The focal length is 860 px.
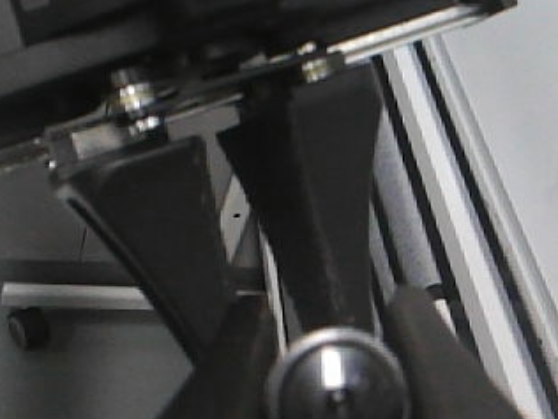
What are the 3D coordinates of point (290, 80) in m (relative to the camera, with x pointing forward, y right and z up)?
(0.164, 0.002, 0.025)

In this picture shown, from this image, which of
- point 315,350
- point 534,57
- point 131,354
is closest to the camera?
point 315,350

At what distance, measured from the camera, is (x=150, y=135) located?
0.15 metres

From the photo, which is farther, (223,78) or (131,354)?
(131,354)

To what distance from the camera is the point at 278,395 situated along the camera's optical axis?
3.52 inches

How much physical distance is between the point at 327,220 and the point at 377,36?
3.9cm

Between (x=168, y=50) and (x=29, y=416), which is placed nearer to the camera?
(x=168, y=50)

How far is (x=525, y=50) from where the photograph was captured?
1.560 feet

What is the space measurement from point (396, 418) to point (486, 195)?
16.63 inches

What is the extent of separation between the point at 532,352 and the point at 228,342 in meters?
0.39

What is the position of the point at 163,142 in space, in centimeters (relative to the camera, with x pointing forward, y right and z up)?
(15.5, -2.1, 1.2)

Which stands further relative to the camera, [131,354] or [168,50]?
[131,354]

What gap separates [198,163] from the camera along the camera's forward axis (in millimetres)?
157

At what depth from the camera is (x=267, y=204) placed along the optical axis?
7.09 inches

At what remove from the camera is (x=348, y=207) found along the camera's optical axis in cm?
17.1

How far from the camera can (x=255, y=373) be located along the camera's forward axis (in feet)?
0.30

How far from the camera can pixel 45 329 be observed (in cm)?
130.2

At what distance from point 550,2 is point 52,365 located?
1.01 m

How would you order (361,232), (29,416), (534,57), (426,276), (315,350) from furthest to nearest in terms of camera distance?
(29,416) → (426,276) → (534,57) → (361,232) → (315,350)

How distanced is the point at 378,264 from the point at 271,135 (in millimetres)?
493

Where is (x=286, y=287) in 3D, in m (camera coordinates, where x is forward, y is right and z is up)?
(0.184, 0.002, -0.016)

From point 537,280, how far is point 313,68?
12.60 inches

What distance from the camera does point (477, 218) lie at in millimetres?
542
